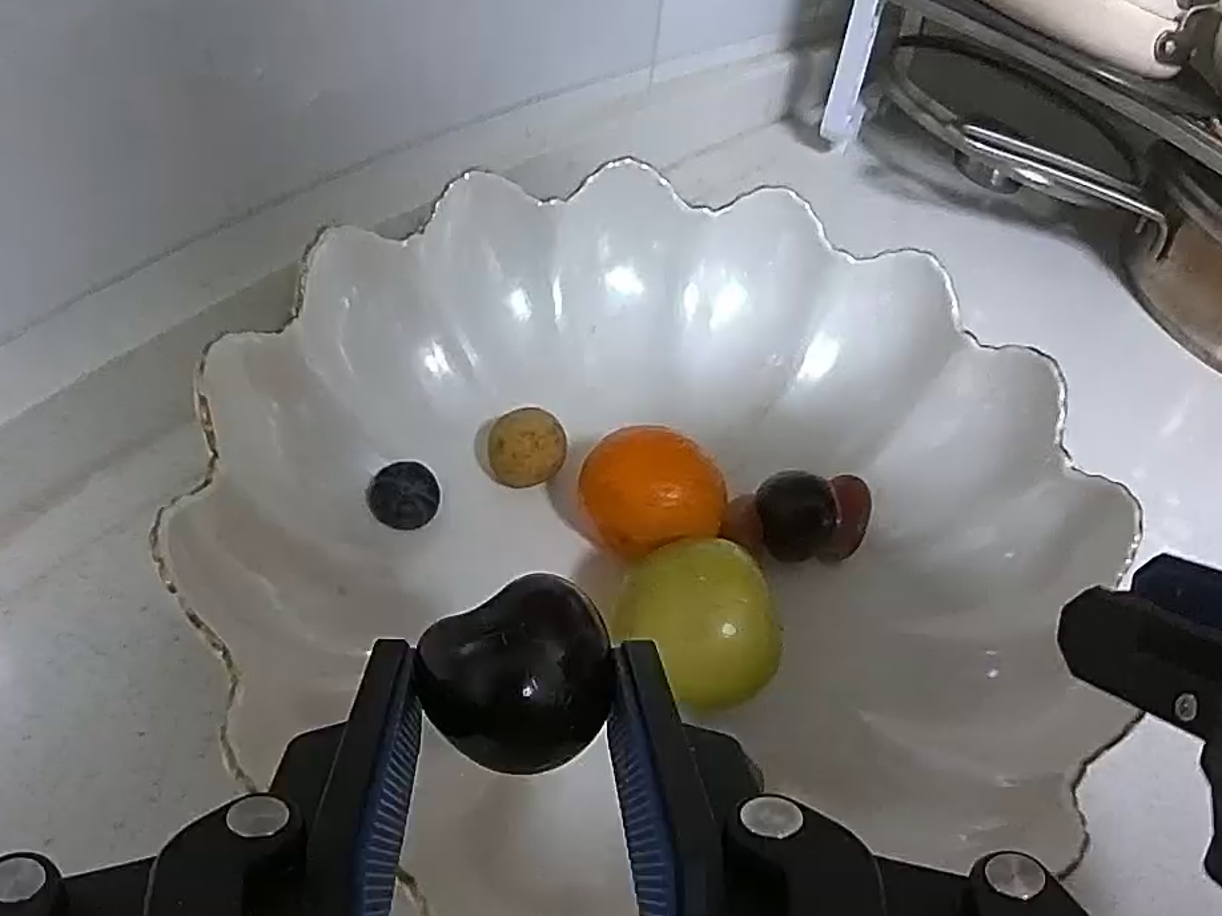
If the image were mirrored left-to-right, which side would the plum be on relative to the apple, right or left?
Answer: right
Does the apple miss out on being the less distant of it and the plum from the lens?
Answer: yes
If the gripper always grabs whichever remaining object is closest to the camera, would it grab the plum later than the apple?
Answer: no
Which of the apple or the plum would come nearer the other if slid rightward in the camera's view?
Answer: the plum
